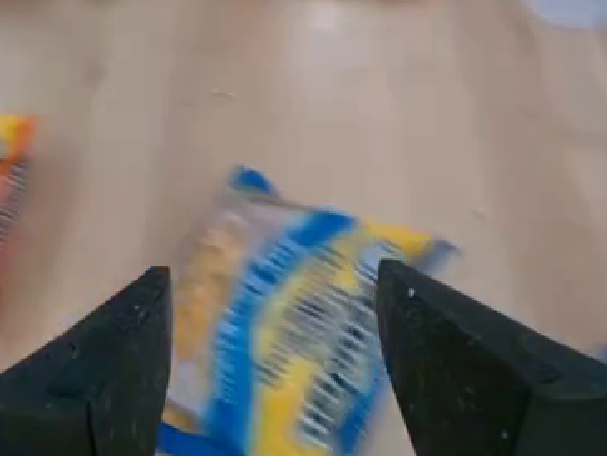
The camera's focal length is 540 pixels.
The surface at x=486, y=145 appears at a camera distance of 333 millimeters.
Seen from the camera, of the surface at x=152, y=298 and the surface at x=95, y=180 the further one is the surface at x=95, y=180.
As the crow flies, the surface at x=582, y=165 to the surface at x=152, y=298 is 307 millimeters.
The surface at x=496, y=263 is at a depth of 295 millimeters.
The surface at x=582, y=165 sits 331 millimeters from the camera.
